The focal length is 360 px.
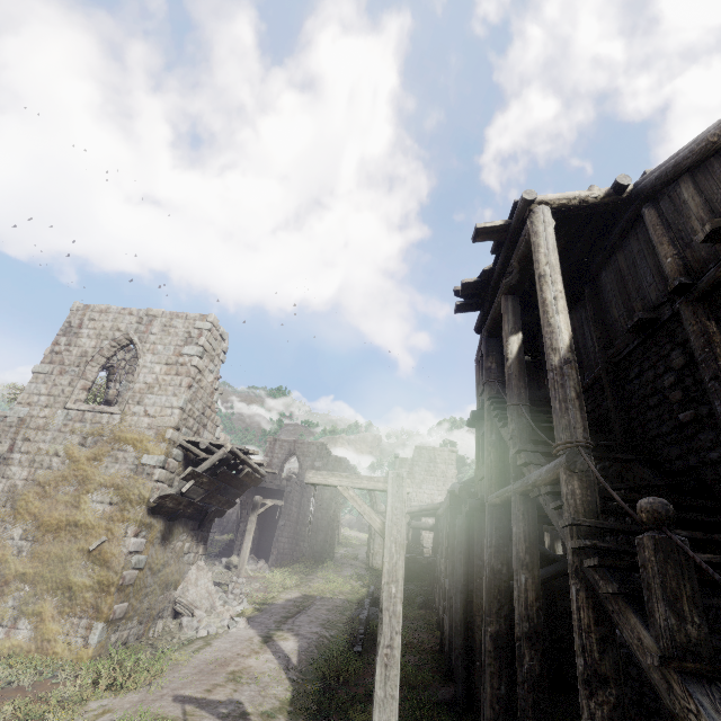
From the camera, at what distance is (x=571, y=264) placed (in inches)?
366

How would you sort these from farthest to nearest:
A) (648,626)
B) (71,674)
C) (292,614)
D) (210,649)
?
(292,614)
(210,649)
(71,674)
(648,626)

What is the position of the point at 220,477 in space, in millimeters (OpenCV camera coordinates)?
(-5283, 4392, 13578)

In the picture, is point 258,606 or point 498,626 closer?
point 498,626

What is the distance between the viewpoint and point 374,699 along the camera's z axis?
4.16m

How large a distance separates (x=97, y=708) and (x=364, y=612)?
9361 mm

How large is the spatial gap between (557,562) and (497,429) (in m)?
4.35

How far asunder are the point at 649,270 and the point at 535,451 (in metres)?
4.16

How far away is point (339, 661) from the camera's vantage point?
441 inches

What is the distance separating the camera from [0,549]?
10.8 m

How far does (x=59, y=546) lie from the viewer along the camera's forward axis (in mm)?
10789

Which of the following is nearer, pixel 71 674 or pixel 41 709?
pixel 41 709

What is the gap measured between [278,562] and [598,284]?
28983 mm

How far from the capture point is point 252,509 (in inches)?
707

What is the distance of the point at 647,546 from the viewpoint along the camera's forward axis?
3227 mm

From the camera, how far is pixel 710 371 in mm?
5262

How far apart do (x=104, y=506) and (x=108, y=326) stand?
7094mm

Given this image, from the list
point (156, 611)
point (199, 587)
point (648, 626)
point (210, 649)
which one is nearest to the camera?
point (648, 626)

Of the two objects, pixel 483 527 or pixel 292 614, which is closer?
pixel 483 527

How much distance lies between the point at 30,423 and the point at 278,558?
69.2 feet

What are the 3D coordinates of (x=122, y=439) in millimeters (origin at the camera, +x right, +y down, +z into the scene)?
(-8138, 2713, 12312)

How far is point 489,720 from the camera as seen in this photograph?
727cm

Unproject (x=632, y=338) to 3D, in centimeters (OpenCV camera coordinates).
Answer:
(550, -44, 729)
